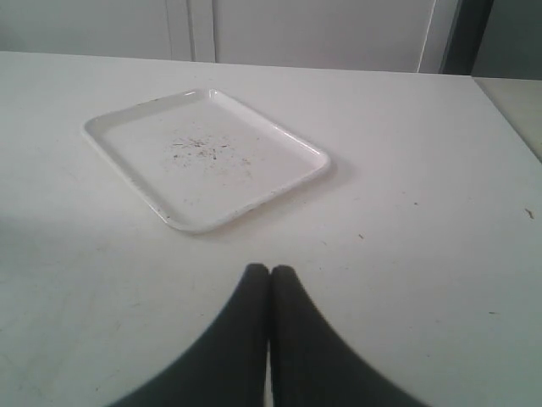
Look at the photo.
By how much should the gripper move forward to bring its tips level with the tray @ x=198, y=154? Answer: 34.9 centimetres.
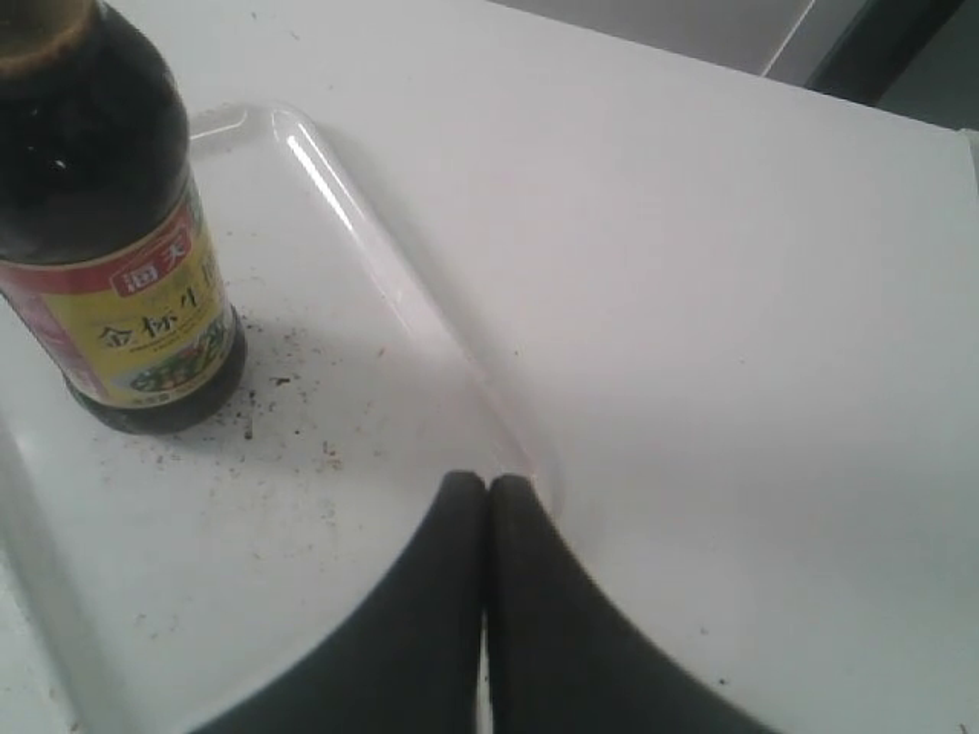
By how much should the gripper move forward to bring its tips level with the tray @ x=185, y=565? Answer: 13.7 centimetres.
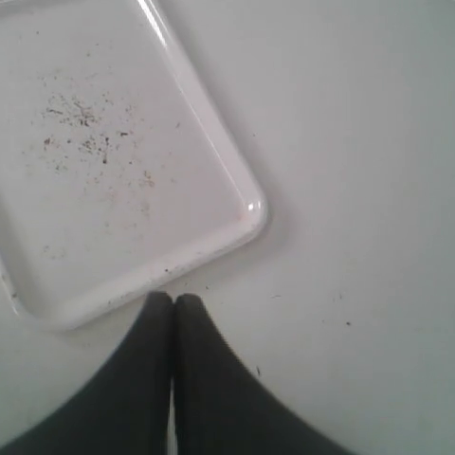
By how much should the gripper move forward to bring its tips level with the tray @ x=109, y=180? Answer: 22.6 centimetres.
